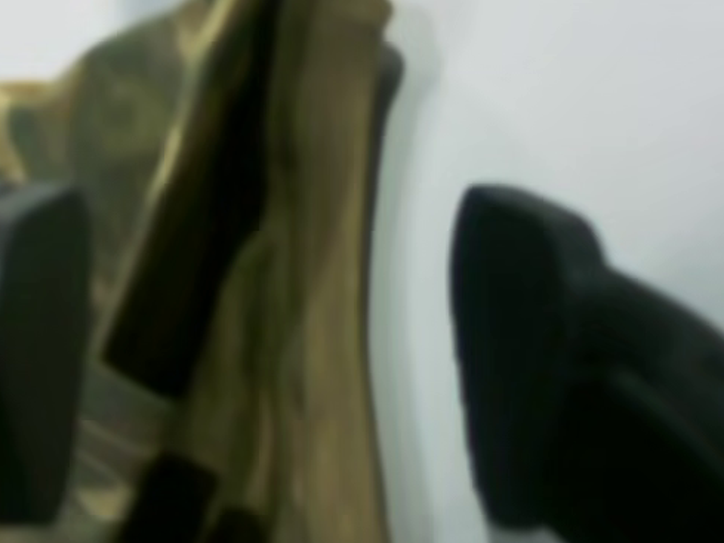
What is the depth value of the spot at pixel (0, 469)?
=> 8.4 centimeters
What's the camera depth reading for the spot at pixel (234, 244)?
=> 18.3 centimeters
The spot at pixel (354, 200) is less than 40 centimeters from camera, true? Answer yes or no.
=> yes
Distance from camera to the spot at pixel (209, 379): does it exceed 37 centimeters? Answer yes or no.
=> no
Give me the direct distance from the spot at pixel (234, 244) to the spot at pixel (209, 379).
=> 3.1 centimeters
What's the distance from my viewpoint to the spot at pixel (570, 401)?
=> 8.4 centimeters
